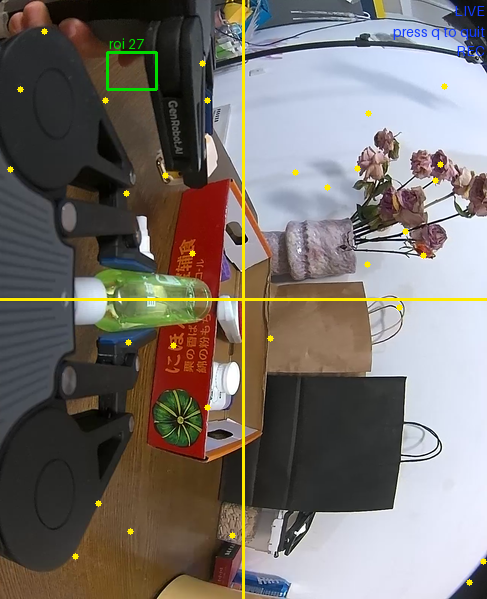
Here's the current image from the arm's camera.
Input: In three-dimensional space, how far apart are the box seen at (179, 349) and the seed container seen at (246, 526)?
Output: around 40.5cm
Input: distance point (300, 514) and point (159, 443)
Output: around 34.4cm
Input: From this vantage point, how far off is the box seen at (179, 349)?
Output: around 28.5cm
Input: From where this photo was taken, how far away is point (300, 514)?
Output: around 38.2cm
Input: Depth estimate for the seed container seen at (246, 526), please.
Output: around 39.7cm
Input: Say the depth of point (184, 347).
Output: around 28.3cm
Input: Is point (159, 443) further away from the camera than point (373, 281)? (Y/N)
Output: N
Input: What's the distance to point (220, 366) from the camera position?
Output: around 33.7cm
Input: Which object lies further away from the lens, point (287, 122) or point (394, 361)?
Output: point (287, 122)
